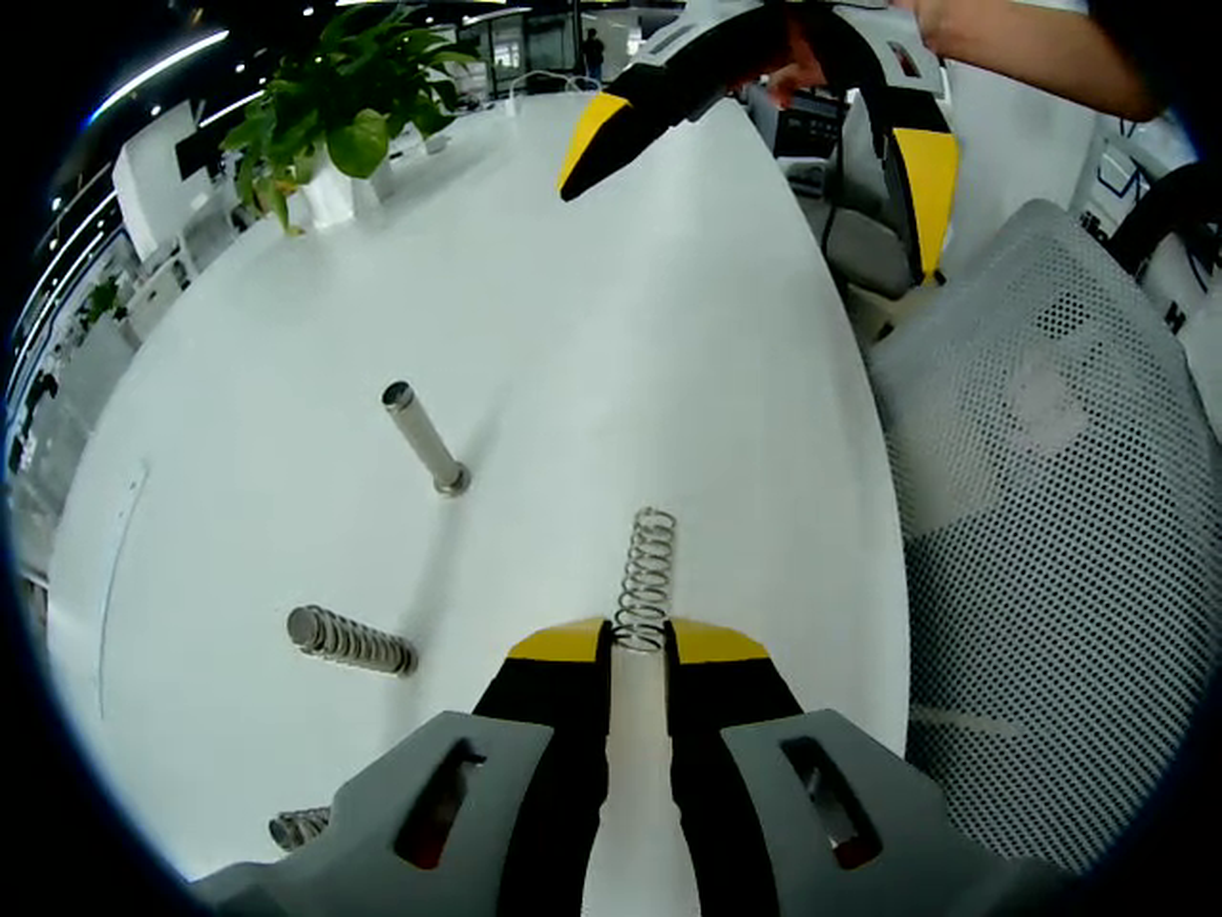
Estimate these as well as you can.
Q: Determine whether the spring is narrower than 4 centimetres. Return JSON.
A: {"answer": true}
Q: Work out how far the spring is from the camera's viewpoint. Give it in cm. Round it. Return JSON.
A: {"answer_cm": 15}
